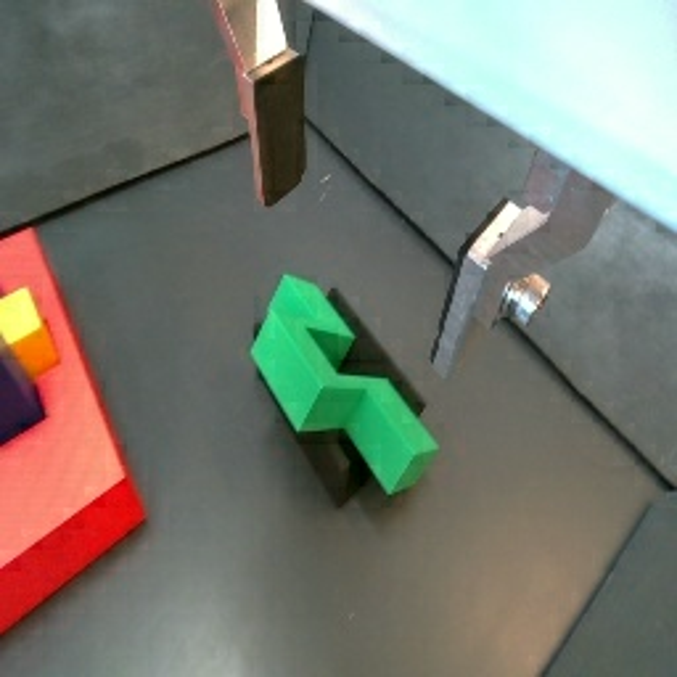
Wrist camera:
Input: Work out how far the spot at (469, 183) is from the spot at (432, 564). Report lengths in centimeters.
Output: 30.7 cm.
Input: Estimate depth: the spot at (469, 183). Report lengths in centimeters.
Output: 45.5 cm.
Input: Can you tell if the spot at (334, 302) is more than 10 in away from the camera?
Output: Yes.
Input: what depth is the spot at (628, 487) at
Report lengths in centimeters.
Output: 34.0 cm.
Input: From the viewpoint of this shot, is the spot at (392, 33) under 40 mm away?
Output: No.
